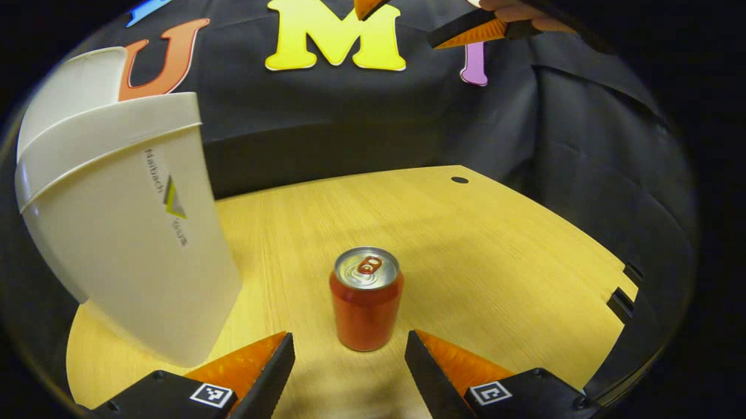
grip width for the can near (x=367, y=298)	0.051 metres
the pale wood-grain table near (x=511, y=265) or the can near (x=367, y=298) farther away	The pale wood-grain table
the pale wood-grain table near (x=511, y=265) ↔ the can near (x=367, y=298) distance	0.297 metres
